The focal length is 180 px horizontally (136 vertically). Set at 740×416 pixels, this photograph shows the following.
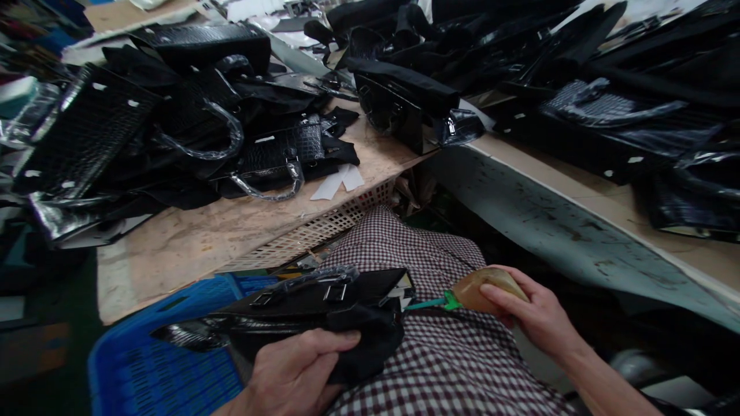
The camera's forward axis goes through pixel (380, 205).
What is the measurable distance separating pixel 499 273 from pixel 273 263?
64.9cm

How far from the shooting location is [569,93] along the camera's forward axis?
327 millimetres

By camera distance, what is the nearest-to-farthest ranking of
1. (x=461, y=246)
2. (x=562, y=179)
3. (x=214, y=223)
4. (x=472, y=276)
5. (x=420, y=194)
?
(x=472, y=276)
(x=562, y=179)
(x=214, y=223)
(x=461, y=246)
(x=420, y=194)

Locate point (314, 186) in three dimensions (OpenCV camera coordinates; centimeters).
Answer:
(-15.0, -5.8, 40.9)

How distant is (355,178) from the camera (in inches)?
15.79

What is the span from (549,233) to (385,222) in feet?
1.223

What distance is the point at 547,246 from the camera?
433 millimetres

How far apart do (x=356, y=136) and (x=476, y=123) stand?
0.284m

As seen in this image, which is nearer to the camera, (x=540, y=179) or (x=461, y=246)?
(x=540, y=179)

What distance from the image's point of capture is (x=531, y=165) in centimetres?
35.3

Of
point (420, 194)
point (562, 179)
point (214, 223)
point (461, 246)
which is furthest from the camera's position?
point (420, 194)

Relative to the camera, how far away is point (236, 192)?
38.9 centimetres

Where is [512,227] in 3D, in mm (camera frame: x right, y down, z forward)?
(349, 76, 479)

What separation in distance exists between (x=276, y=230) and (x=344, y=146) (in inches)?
11.16

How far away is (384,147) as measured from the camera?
1.453ft

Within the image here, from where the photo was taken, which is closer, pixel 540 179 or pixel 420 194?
pixel 540 179

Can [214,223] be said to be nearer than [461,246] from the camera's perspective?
Yes

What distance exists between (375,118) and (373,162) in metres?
0.148

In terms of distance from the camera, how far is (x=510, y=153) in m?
0.371

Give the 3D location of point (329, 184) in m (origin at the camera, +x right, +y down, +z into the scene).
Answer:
(-0.114, -0.063, 0.401)

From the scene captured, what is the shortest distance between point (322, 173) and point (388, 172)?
14.6 centimetres

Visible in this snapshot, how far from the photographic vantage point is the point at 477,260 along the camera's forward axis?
47.9cm

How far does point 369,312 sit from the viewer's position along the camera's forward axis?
17.6 cm
